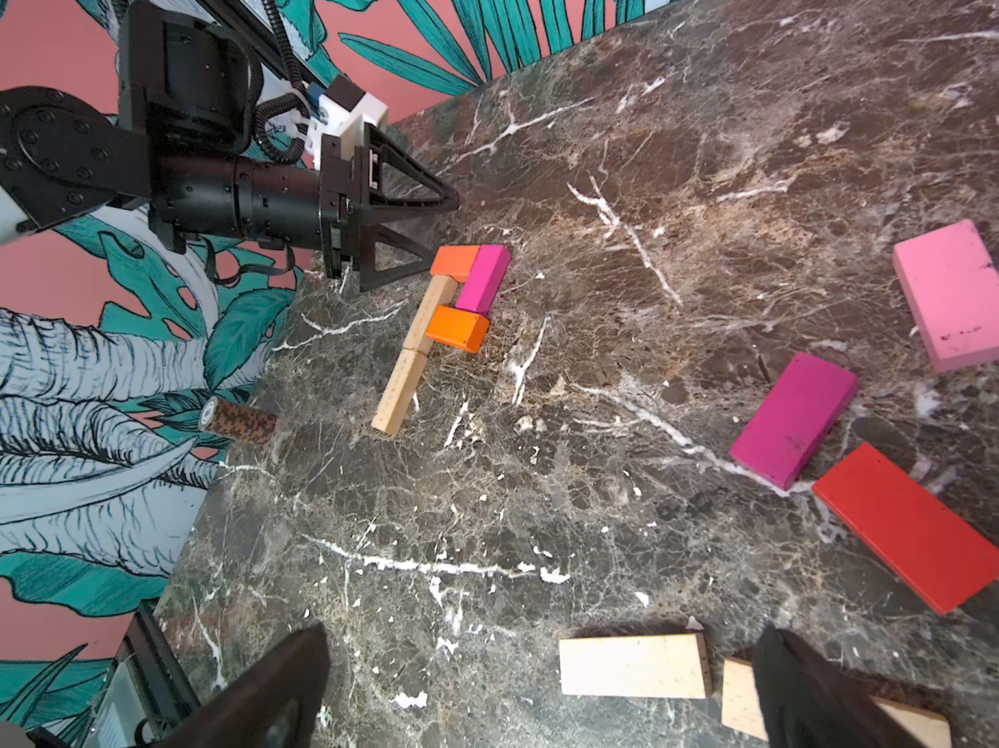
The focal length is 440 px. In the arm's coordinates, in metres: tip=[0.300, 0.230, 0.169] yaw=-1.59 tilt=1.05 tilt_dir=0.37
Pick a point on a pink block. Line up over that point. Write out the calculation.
Pink block: at (968, 320)
Spot straight below the gripper: (715, 647)
Gap right in the picture ≈ 0.130 m
Gap up in the picture ≈ 0.118 m
Picture right, in the arm's axes = (cos(yaw), sin(yaw)) = (cos(-1.59), sin(-1.59)) = (-0.019, -1.000)
Picture up, in the arm's axes = (-sin(yaw), cos(yaw)) = (1.000, -0.019)
Move = gap right × picture right + gap up × picture up = 0.130 × (-0.019, -1.000) + 0.118 × (1.000, -0.019) = (0.116, -0.132) m
Goal = tip + move = (0.300, 0.230) + (0.116, -0.132) = (0.416, 0.098) m
Length of the move = √(0.116² + (-0.132)²) = 0.176 m
Lined up before moving (within 0.02 m)? 0.176 ≥ 0.02, so no
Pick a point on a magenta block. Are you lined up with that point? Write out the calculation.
Magenta block: at (492, 261)
Spot straight below the gripper: (715, 647)
Gap right in the picture ≈ -0.134 m
Gap up in the picture ≈ 0.276 m
Picture right, in the arm's axes = (cos(yaw), sin(yaw)) = (cos(-1.59), sin(-1.59)) = (-0.019, -1.000)
Picture up, in the arm's axes = (-sin(yaw), cos(yaw)) = (1.000, -0.019)
Move = gap right × picture right + gap up × picture up = -0.134 × (-0.019, -1.000) + 0.276 × (1.000, -0.019) = (0.279, 0.129) m
Goal = tip + move = (0.300, 0.230) + (0.279, 0.129) = (0.579, 0.359) m
Length of the move = √(0.279² + 0.129²) = 0.307 m
Lined up (within 0.02 m)? 0.307 ≥ 0.02, so no
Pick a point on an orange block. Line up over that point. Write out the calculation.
Orange block: at (457, 328)
Spot straight below the gripper: (715, 647)
Gap right in the picture ≈ -0.171 m
Gap up in the picture ≈ 0.225 m
Picture right, in the arm's axes = (cos(yaw), sin(yaw)) = (cos(-1.59), sin(-1.59)) = (-0.019, -1.000)
Picture up, in the arm's axes = (-sin(yaw), cos(yaw)) = (1.000, -0.019)
Move = gap right × picture right + gap up × picture up = -0.171 × (-0.019, -1.000) + 0.225 × (1.000, -0.019) = (0.228, 0.167) m
Goal = tip + move = (0.300, 0.230) + (0.228, 0.167) = (0.528, 0.397) m
Length of the move = √(0.228² + 0.167²) = 0.283 m
Lined up before moving (within 0.02 m)? 0.283 ≥ 0.02, so no
